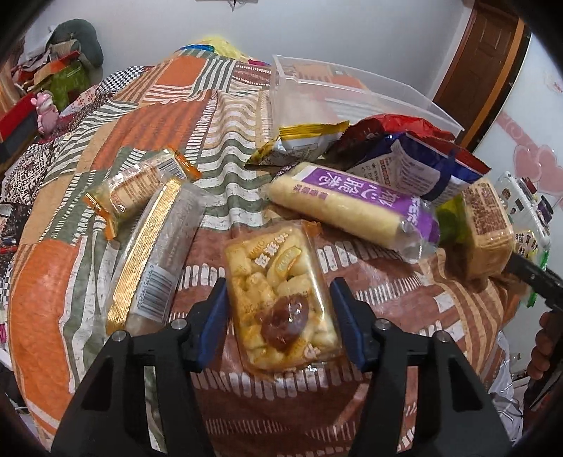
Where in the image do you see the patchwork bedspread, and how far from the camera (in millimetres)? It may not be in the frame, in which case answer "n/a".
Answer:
140,123, 236 mm
